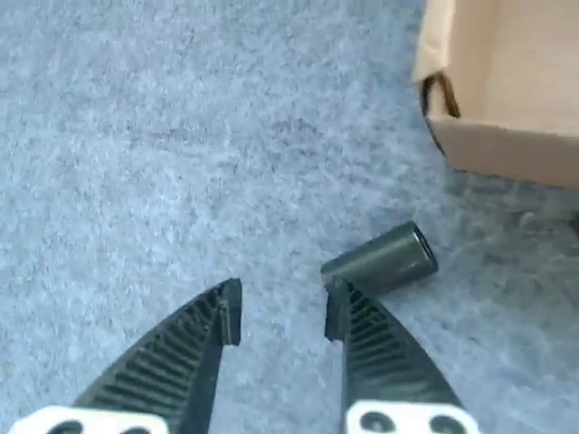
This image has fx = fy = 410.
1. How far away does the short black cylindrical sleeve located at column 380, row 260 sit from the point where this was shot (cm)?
Its depth is about 14.0 cm.
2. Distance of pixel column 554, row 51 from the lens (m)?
0.131 m or so.
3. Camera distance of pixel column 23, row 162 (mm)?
Looks like 286 mm.
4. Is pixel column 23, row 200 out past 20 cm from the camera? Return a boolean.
True
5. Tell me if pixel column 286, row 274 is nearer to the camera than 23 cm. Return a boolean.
True
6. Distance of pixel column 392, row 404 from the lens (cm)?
Estimated at 7.9 cm.
